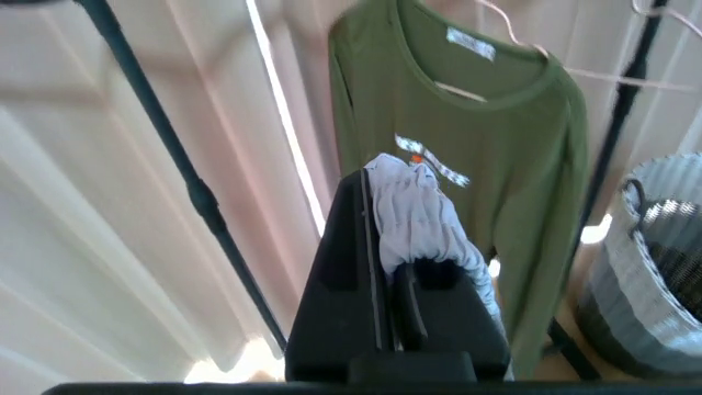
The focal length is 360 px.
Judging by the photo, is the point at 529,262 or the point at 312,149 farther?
the point at 312,149

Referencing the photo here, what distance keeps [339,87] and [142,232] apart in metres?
0.471

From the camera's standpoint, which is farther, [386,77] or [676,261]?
[676,261]

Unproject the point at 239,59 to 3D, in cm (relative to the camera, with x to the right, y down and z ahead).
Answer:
(-15.6, -19.6, 50.9)

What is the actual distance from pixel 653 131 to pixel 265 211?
0.948 m

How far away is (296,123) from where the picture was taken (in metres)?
0.607

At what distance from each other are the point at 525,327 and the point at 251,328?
789mm

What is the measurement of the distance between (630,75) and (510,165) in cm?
36.7

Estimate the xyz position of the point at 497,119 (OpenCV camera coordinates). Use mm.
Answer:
(141, -74, 339)

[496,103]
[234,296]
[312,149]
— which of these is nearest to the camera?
[496,103]

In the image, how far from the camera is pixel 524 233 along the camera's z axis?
38.9cm

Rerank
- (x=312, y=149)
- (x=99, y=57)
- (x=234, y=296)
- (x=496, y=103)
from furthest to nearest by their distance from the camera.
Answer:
(x=234, y=296), (x=312, y=149), (x=99, y=57), (x=496, y=103)

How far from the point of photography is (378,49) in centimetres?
40.8

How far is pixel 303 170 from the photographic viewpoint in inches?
26.87

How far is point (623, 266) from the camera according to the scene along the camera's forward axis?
30.08 inches

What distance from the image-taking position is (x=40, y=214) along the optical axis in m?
0.576

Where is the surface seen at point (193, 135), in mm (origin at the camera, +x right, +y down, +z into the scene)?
(-254, -100, 582)

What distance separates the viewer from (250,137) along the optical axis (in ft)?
1.955

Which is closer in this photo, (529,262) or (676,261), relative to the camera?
(529,262)

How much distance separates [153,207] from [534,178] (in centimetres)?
62.1

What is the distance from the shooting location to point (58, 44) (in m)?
0.445

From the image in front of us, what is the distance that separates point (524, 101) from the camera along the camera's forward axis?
311 millimetres

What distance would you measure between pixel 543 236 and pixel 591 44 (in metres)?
0.485
